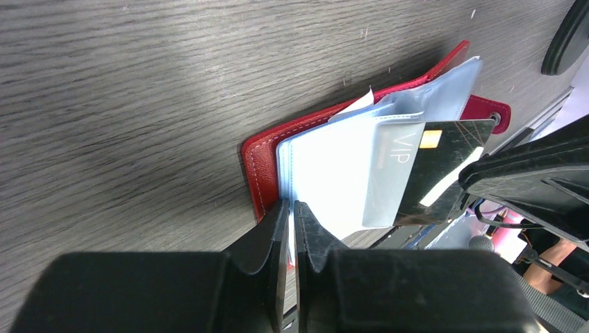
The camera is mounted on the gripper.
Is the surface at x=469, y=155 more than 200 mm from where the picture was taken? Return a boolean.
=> false
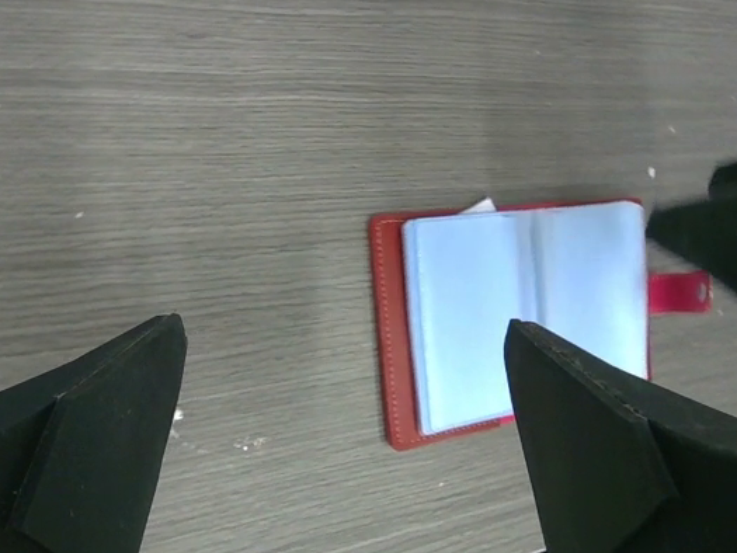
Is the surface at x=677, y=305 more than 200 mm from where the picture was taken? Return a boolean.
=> true
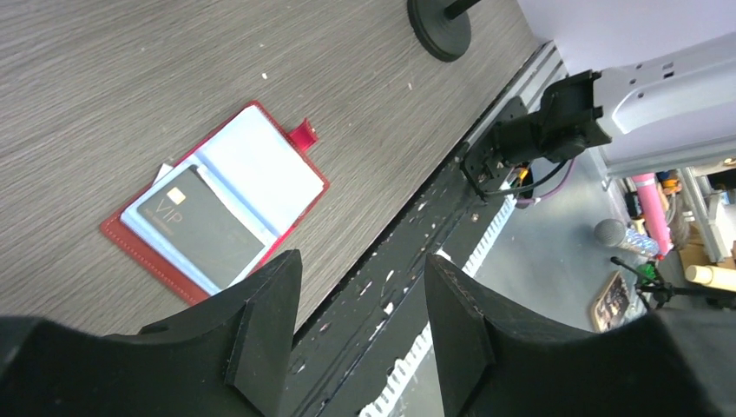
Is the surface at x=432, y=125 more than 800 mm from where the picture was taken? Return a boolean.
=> false
